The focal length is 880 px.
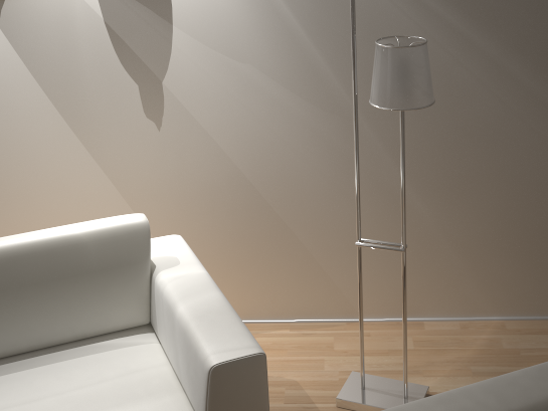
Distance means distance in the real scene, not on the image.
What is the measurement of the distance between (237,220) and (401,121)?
1034mm

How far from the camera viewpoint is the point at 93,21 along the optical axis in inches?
131

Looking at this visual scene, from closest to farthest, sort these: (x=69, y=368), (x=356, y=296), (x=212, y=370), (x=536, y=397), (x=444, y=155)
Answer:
(x=536, y=397), (x=212, y=370), (x=69, y=368), (x=444, y=155), (x=356, y=296)

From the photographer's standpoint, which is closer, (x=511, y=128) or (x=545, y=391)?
(x=545, y=391)

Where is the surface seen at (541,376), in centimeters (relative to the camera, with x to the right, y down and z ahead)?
(68, 43, 230)

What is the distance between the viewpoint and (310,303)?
3724 millimetres

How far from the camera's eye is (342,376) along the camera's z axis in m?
3.38

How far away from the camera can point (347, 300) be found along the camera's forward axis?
371 cm

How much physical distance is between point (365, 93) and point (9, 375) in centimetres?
160

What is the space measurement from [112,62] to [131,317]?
3.32 feet

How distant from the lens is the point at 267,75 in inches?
132

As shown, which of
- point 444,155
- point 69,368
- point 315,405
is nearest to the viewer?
point 69,368

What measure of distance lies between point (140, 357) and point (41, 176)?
1091 mm

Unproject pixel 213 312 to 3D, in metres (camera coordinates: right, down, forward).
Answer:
(-0.18, 0.31, 2.68)

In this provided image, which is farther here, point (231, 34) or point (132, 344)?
point (231, 34)

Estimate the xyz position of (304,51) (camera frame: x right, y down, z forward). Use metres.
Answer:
(0.12, -0.58, 3.31)

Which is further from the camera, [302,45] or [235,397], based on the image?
[302,45]

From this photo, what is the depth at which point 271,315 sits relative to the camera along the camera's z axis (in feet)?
12.3

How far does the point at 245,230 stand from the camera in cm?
362

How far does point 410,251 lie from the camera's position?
3.60 meters

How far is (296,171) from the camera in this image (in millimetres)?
3502

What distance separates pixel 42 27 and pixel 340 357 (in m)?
1.71

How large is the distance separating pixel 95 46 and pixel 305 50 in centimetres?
81
